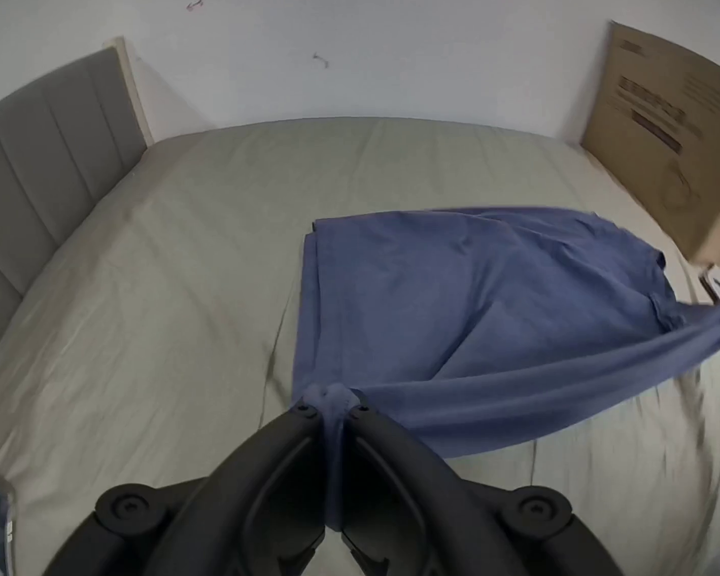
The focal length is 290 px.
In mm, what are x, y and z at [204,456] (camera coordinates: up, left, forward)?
(-154, 134, 205)

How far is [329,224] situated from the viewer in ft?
1.256

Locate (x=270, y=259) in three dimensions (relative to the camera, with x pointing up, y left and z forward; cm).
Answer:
(3.6, 11.4, 35.7)

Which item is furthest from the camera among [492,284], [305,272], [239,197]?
[239,197]

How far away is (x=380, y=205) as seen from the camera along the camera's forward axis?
43.4 centimetres

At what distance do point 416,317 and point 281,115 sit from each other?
75.0 centimetres

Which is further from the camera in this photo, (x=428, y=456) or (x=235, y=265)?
(x=235, y=265)

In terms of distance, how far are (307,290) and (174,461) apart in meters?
0.227

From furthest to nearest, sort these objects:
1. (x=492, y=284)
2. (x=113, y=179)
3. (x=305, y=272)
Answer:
(x=113, y=179), (x=305, y=272), (x=492, y=284)

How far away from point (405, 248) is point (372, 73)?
2.052ft

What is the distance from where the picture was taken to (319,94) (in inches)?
26.83

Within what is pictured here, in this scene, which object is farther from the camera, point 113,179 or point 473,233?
point 113,179

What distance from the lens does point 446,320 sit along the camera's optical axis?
26.6cm

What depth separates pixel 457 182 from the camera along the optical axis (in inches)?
19.18

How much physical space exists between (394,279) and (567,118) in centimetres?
98.1

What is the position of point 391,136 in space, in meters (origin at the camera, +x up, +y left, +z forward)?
(0.360, -0.082, 0.622)

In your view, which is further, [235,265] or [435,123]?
[435,123]

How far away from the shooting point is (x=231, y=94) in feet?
2.125

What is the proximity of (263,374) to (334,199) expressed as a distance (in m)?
0.297

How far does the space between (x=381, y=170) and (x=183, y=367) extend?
453 mm

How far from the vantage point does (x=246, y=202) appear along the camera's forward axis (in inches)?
17.24

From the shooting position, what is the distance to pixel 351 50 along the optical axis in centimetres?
59.1

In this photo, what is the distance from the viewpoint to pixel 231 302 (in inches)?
12.27
